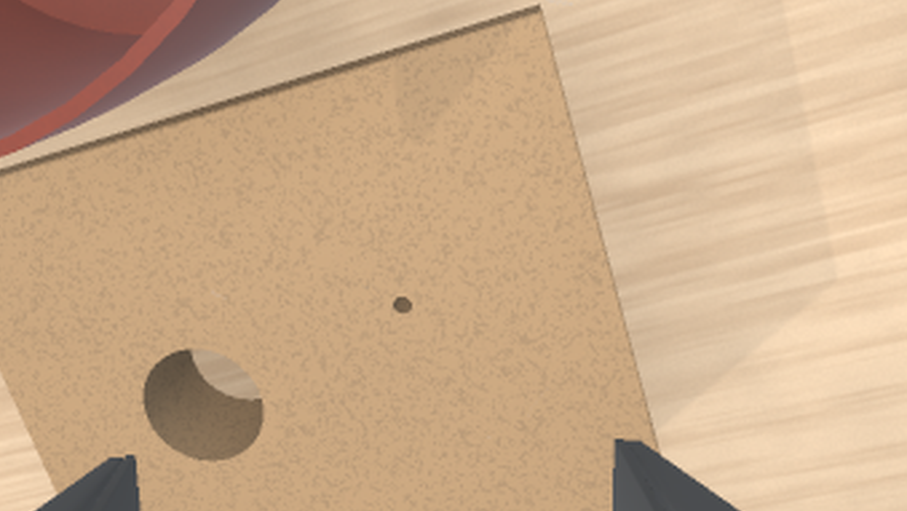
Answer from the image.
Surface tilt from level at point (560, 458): 0°
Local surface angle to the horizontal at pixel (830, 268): 0°
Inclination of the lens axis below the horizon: 69°
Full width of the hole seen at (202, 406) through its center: 3 cm
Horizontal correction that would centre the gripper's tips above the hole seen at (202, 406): 5 cm
